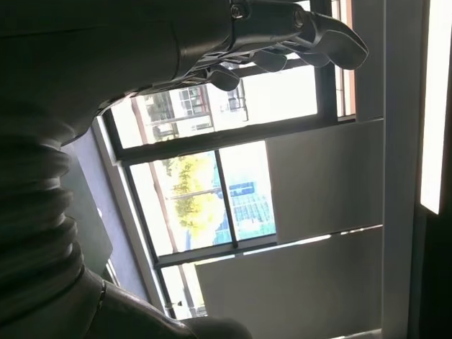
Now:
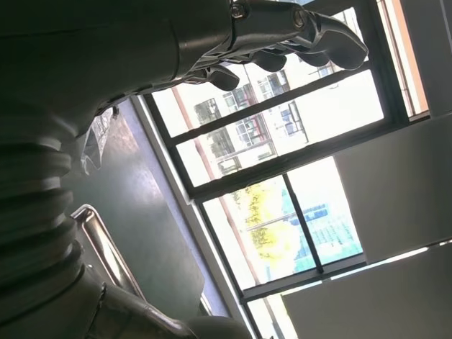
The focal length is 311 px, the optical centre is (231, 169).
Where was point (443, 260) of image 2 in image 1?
[341, 247]
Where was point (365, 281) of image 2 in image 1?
[273, 258]
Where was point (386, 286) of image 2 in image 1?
[290, 264]
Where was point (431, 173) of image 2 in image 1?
[346, 170]
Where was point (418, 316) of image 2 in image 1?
[312, 292]
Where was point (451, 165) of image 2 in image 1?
[364, 166]
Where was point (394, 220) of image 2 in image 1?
[308, 208]
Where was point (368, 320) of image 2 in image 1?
[270, 293]
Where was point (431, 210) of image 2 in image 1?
[340, 203]
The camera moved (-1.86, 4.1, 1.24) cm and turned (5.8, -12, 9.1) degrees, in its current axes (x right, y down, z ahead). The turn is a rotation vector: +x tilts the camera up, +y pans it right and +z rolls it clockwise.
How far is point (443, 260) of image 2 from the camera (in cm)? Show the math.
Match in image 1: (341, 247)
Lens distortion: small
With the camera's turn undone = (341, 247) rotated by (-5.8, 12, -9.1) degrees = (442, 265)
Shift in y = 265 - 260 = 5 px, too small to triangulate
Estimated depth ≈ 279.4 cm
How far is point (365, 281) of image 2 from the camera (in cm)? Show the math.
Match in image 1: (273, 258)
Lens distortion: small
With the camera's turn undone = (273, 258) rotated by (-5.8, 12, -9.1) degrees = (363, 285)
Shift in y = 285 - 281 = 4 px, too small to triangulate
Estimated depth ≈ 290.9 cm
